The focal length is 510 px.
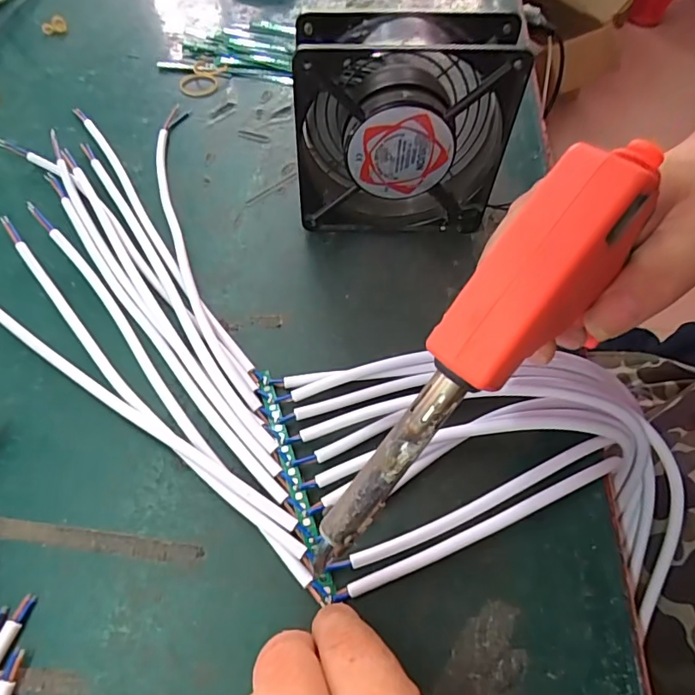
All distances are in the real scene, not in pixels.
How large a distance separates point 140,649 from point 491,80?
317 millimetres

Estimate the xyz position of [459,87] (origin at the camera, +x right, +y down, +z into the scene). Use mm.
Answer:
(67, -155, 314)

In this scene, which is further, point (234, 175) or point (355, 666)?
point (234, 175)

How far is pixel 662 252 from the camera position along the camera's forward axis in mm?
200

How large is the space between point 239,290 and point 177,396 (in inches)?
3.20

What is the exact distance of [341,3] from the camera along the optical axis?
0.532 meters

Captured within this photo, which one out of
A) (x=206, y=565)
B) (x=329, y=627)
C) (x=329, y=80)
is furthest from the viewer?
(x=329, y=80)

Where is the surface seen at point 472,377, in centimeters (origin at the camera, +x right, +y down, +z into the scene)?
(4.1, 1.0, 16.9)

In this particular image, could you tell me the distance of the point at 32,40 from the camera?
48.1 cm

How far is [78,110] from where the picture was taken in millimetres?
426

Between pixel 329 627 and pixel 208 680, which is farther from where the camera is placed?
pixel 208 680

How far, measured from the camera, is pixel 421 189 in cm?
32.6

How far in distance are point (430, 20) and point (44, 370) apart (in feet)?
0.928

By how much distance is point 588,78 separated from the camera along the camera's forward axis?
1.595 m

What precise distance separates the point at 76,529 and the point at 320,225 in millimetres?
233

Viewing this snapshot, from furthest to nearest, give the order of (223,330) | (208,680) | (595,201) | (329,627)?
(223,330)
(208,680)
(329,627)
(595,201)

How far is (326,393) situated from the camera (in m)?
0.278

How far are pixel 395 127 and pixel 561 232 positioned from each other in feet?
0.533

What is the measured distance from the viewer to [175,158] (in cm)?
39.2

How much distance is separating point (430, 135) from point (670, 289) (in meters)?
0.155

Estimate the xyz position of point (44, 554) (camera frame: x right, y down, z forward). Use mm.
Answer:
(-143, 98, 234)

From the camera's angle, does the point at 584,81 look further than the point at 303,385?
Yes

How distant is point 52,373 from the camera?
0.284m
